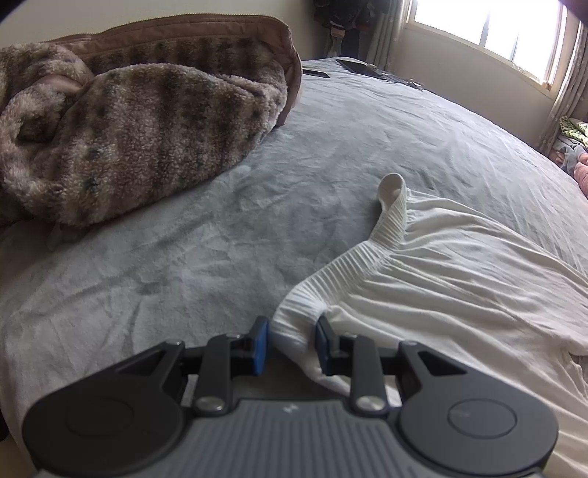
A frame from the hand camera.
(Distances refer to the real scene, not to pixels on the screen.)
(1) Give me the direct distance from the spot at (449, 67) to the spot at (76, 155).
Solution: 2.558 m
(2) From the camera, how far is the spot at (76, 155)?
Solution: 0.163 m
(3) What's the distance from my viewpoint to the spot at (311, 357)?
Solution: 0.136 m
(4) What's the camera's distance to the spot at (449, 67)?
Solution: 1.574 m
